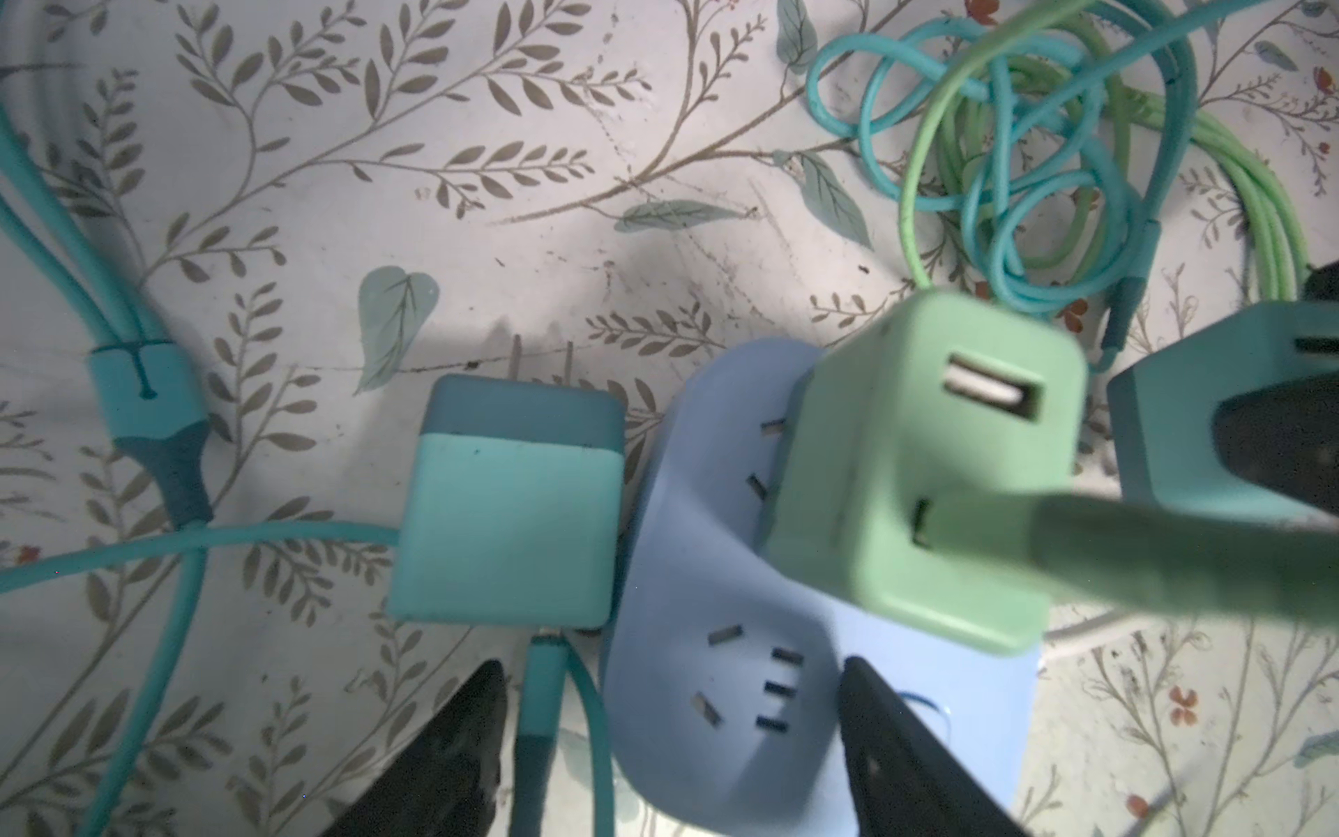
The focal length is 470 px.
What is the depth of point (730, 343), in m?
0.136
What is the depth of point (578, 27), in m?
0.139
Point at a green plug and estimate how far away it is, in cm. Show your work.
Location: (912, 492)
Edges: (893, 621), (971, 298)
Apparent span = √((971 − 893)² + (621 − 298)²) = 332 px
Actual span ≈ 3.9 cm
Depth = focal length × actual span / apparent span = 470 × 3.9 / 332 = 5.5 cm
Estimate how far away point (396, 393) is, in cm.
11.8
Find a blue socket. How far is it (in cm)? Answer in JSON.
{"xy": [724, 653], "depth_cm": 9.5}
